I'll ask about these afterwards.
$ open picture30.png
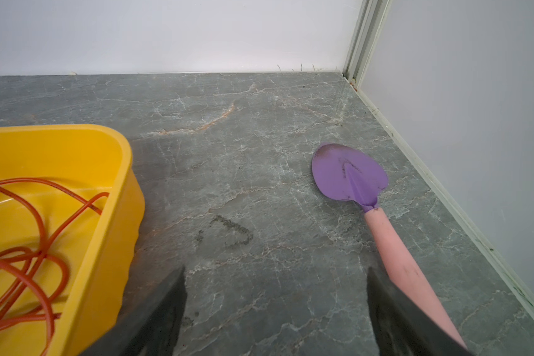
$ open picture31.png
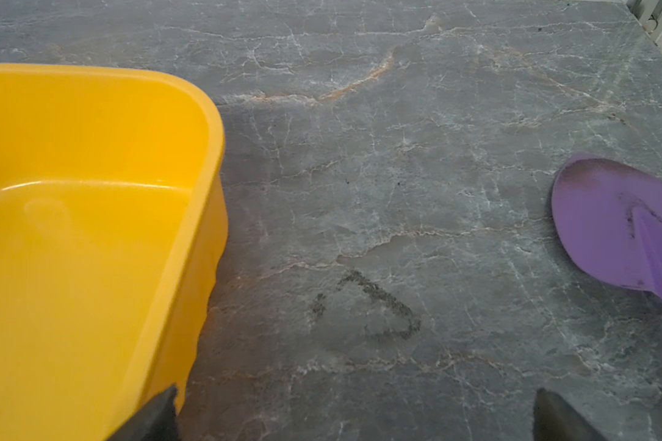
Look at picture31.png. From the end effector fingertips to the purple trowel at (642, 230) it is 0.165 m.
